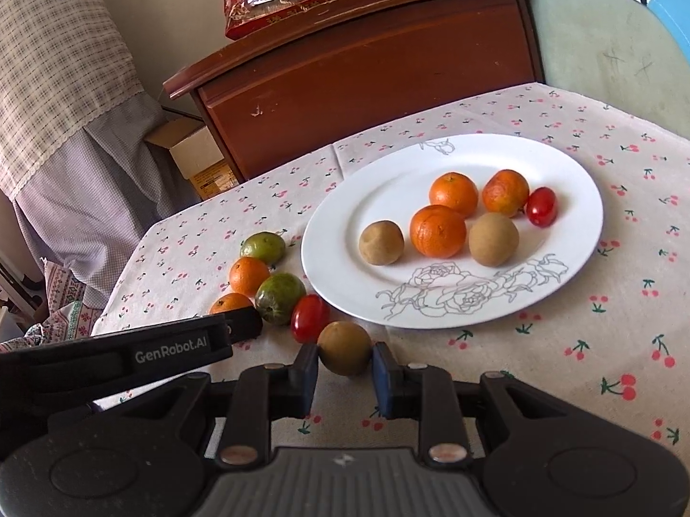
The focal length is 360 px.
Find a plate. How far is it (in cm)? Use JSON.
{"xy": [348, 213], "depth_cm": 26.7}
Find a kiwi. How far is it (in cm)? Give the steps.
Pixel: (345, 348)
Edges: (340, 375), (347, 321)
Apparent span = √((347 − 340)² + (375 − 321)²) = 54 px
Physical span ≈ 2.2 cm
Depth = focal length × physical span ÷ apparent span = 360 × 2.2 ÷ 54 = 14.7 cm
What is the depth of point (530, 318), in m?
0.15
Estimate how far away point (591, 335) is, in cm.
13.2
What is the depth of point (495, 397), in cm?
7.6
